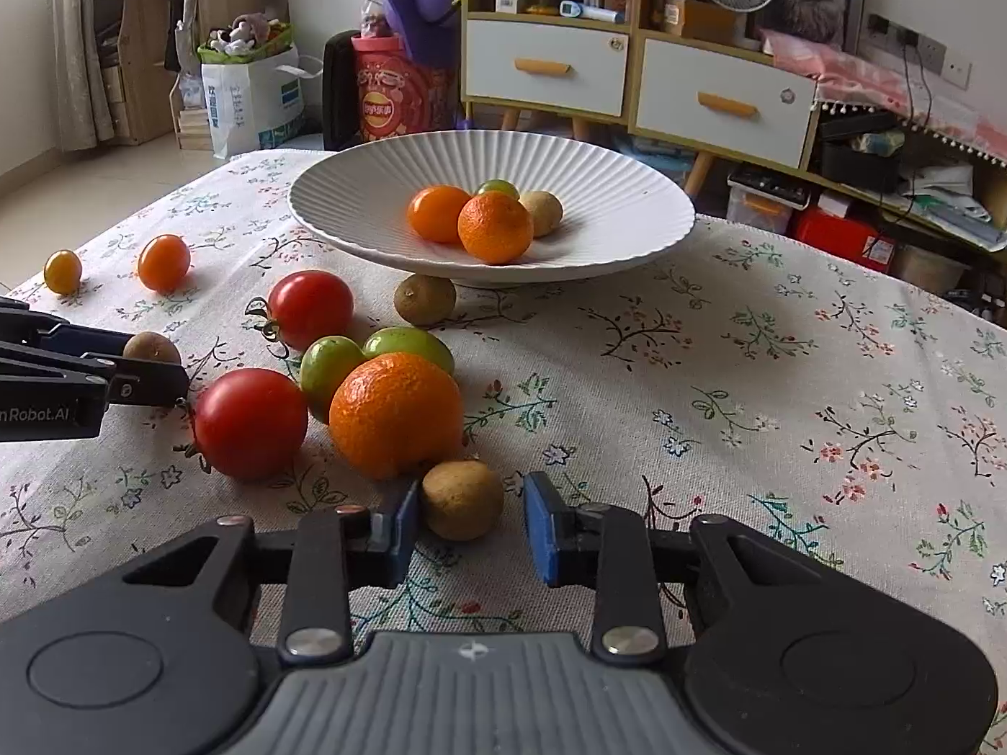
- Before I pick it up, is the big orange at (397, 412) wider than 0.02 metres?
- Yes.
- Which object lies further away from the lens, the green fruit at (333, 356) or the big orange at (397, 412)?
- That's the green fruit.
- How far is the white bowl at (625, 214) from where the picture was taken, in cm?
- I'd say 26.6 centimetres.
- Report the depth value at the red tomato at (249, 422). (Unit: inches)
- Its depth is about 6.0 inches.
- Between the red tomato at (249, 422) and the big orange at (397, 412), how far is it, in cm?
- It comes to 4.8 centimetres.
